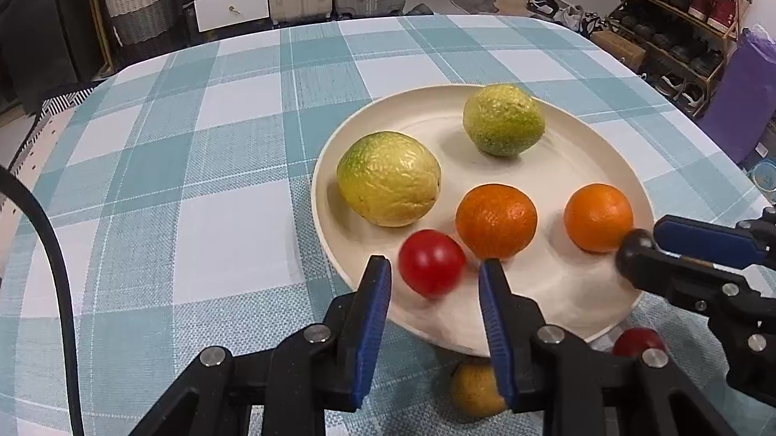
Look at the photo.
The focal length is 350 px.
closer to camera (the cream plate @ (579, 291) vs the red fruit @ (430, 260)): red fruit
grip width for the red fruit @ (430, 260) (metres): 0.028
